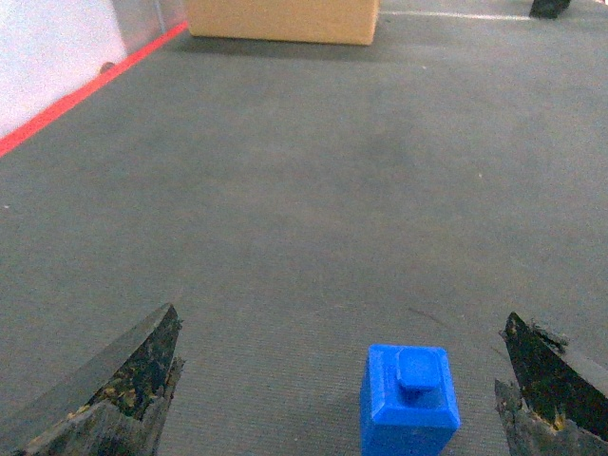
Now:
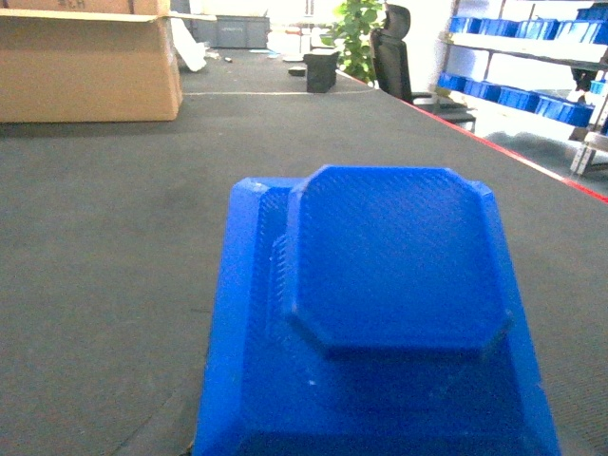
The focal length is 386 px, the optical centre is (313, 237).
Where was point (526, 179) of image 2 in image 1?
out of view
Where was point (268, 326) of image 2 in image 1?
moved
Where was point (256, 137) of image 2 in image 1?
[467, 75]
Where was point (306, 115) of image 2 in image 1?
[531, 50]
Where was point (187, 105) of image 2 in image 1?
[383, 27]
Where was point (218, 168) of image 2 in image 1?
[425, 113]
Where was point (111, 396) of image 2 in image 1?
[324, 404]
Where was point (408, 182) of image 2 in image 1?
moved
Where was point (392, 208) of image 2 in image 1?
moved
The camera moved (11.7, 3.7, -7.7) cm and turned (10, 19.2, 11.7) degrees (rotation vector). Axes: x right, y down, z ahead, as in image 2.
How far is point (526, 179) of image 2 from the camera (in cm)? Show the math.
Same point in image 1: out of view, so can't triangulate
Depth by eye ~ 79.2 cm
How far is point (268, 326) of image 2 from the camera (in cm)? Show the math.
Same point in image 1: it moved, so can't triangulate
Depth by eye ~ 6.9 cm
